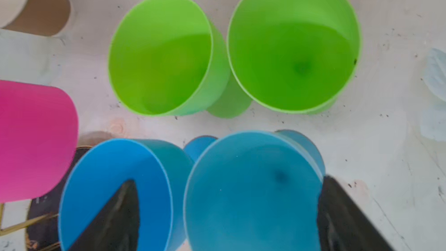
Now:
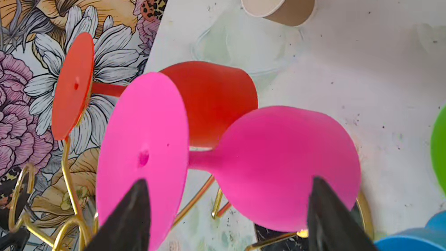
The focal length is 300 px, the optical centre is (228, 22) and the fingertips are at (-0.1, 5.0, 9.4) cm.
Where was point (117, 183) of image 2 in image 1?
out of view
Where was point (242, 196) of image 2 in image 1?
out of view
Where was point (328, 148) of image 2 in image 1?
[47, 115]
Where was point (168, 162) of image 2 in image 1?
out of view
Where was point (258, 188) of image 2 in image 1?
out of view
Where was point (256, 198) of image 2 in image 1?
out of view
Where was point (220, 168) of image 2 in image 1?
out of view
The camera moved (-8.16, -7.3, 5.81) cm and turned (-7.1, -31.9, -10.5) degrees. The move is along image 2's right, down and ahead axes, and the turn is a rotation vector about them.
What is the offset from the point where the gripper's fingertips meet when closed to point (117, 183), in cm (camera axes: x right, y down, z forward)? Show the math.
In image 1: out of view, so can't triangulate
Depth by eye: about 14.8 cm
Right of the camera: about -5.5 cm
Down from the camera: about 7.4 cm
From the fingertips = (right, down, depth) - fingertips = (-5.5, 7.4, 14.8) - (-0.1, 5.0, 9.4) = (-5.4, 2.4, 5.4) cm
Between the fingers? no
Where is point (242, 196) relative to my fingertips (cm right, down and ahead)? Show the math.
In image 1: out of view, so can't triangulate
Depth by eye: about 17.6 cm
Right of the camera: about 0.9 cm
Down from the camera: about 9.5 cm
From the fingertips = (right, down, depth) - fingertips = (0.9, 9.5, 17.6) - (-0.1, 5.0, 9.4) = (1.0, 4.5, 8.2) cm
Between the fingers? no
